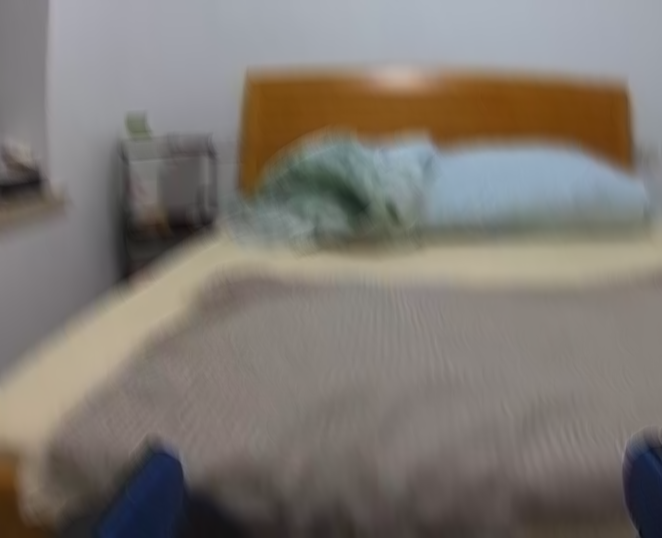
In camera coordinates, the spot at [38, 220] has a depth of 1.78 metres.
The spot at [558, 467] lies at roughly 0.52 metres from the camera.
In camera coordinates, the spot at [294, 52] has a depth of 2.37 metres.
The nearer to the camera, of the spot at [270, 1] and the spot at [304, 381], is the spot at [304, 381].
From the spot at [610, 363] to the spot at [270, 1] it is 2.16 metres.
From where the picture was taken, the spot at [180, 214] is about 2.39 metres away.
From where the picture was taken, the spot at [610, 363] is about 0.77 metres away.
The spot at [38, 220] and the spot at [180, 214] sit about 0.71 metres from each other.
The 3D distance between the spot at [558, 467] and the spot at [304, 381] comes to 0.35 metres.
